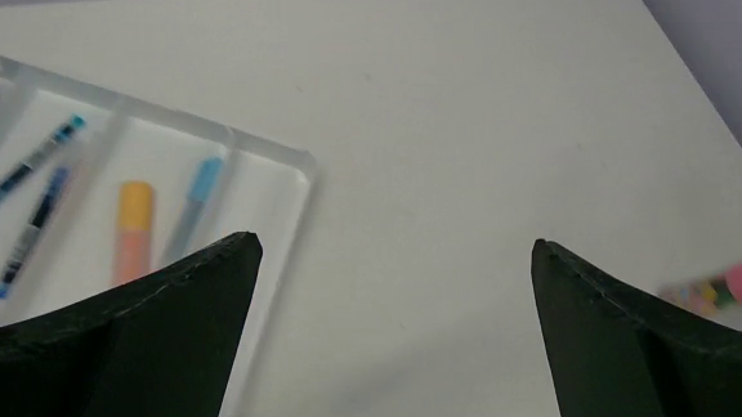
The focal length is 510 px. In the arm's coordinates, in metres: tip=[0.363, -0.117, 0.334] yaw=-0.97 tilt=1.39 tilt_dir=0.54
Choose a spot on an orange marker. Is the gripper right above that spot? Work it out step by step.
Orange marker: at (133, 250)
Where the gripper would land: (285, 385)
Error right in the picture: about -0.135 m
Error up in the picture: about 0.095 m
Picture right, in the arm's axes = (cos(yaw), sin(yaw)) = (cos(-0.97), sin(-0.97)) = (0.565, -0.825)
Picture up, in the arm's axes = (-sin(yaw), cos(yaw)) = (0.825, 0.565)
Move = error right * picture right + error up * picture up = -0.135 * (0.565, -0.825) + 0.095 * (0.825, 0.565) = (0.002, 0.165) m
New position = tip + move = (0.363, -0.117) + (0.002, 0.165) = (0.365, 0.048) m
Distance to move = sqrt(0.002^2 + 0.165^2) = 0.165 m
Lined up (within 0.02 m)? 0.165 >= 0.02, so no
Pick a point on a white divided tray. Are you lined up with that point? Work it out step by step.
White divided tray: at (138, 140)
Where the gripper would land: (285, 385)
Error right in the picture: about -0.157 m
Error up in the picture: about 0.201 m
Picture right, in the arm's axes = (cos(yaw), sin(yaw)) = (cos(-0.97), sin(-0.97)) = (0.565, -0.825)
Picture up, in the arm's axes = (-sin(yaw), cos(yaw)) = (0.825, 0.565)
Move = error right * picture right + error up * picture up = -0.157 * (0.565, -0.825) + 0.201 * (0.825, 0.565) = (0.077, 0.243) m
New position = tip + move = (0.363, -0.117) + (0.077, 0.243) = (0.440, 0.126) m
Distance to move = sqrt(0.077^2 + 0.243^2) = 0.255 m
Lined up (within 0.02 m)? 0.255 >= 0.02, so no
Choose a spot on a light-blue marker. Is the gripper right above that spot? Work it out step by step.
Light-blue marker: at (208, 174)
Where the gripper would land: (285, 385)
Error right in the picture: about -0.093 m
Error up in the picture: about 0.176 m
Picture right, in the arm's axes = (cos(yaw), sin(yaw)) = (cos(-0.97), sin(-0.97)) = (0.565, -0.825)
Picture up, in the arm's axes = (-sin(yaw), cos(yaw)) = (0.825, 0.565)
Move = error right * picture right + error up * picture up = -0.093 * (0.565, -0.825) + 0.176 * (0.825, 0.565) = (0.093, 0.176) m
New position = tip + move = (0.363, -0.117) + (0.093, 0.176) = (0.456, 0.059) m
Distance to move = sqrt(0.093^2 + 0.176^2) = 0.199 m
Lined up (within 0.02 m)? 0.199 >= 0.02, so no
